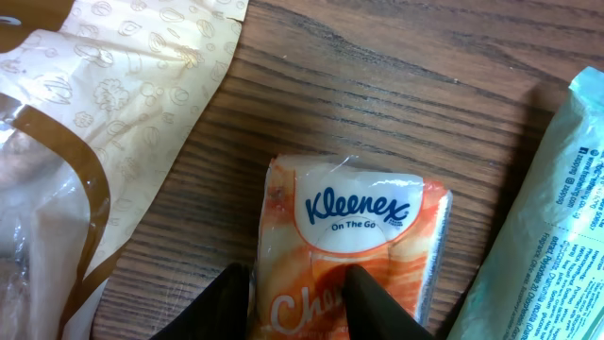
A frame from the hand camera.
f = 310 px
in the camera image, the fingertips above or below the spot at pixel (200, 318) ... above
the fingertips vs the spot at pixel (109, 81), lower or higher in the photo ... lower
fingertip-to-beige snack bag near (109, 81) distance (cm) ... 8
